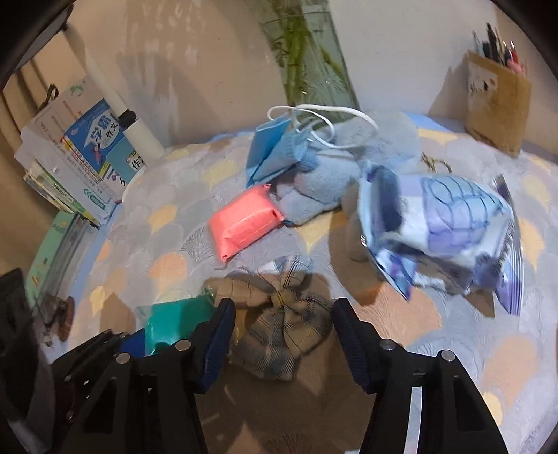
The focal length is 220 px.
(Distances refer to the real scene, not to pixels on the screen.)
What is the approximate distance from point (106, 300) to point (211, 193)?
0.190 metres

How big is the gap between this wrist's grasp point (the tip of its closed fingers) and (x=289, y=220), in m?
0.065

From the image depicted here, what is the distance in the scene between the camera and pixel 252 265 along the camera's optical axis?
0.521ft

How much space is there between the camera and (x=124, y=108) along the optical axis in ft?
0.809

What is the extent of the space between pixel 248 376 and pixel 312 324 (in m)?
0.053

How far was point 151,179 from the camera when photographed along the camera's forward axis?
28.7cm

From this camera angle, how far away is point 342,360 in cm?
10.5

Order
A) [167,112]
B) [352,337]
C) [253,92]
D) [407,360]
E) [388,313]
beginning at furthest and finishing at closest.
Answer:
[167,112], [253,92], [388,313], [352,337], [407,360]

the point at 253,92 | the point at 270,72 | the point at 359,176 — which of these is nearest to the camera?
the point at 359,176

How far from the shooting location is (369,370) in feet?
0.219

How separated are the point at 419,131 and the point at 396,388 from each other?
254 mm

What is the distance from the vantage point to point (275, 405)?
0.100 m

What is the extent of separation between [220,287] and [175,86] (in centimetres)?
36.1

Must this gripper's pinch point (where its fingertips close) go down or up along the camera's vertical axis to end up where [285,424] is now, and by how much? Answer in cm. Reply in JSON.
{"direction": "down", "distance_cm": 6.4}

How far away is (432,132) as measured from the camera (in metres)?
0.175

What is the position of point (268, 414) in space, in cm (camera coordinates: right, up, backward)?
(-0.7, -9.8, -9.8)

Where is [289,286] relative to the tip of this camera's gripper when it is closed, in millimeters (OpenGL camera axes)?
(5, 12, -4)

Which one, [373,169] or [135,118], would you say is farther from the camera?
[135,118]

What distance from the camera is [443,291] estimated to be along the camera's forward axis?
0.104 meters

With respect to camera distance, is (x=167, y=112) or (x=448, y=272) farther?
(x=167, y=112)

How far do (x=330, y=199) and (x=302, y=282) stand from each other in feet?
0.201

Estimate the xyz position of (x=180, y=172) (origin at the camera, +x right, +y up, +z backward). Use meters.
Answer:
(-0.149, 0.112, -0.281)

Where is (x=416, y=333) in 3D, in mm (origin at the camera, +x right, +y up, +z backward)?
(78, -49, -98)

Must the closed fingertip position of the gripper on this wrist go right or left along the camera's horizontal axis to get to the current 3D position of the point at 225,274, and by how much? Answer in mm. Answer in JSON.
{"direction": "left", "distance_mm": 44}

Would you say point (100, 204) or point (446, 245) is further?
point (100, 204)

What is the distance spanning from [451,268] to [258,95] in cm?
33.1

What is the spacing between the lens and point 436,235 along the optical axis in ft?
0.246
